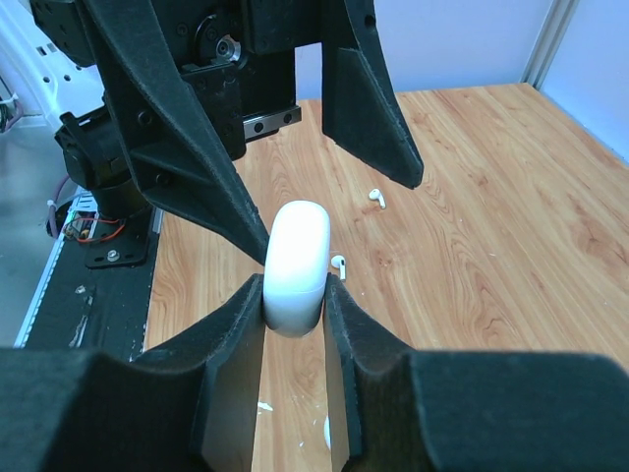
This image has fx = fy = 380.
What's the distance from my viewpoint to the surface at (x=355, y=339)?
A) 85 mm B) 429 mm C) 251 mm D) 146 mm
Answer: A) 85 mm
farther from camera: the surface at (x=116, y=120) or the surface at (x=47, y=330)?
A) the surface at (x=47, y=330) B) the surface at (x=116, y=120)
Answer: A) the surface at (x=47, y=330)
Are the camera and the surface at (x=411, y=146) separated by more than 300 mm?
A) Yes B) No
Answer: B) No
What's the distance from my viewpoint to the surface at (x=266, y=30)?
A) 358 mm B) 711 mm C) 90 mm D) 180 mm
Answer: D) 180 mm
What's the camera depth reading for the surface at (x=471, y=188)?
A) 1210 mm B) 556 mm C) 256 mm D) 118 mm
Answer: B) 556 mm
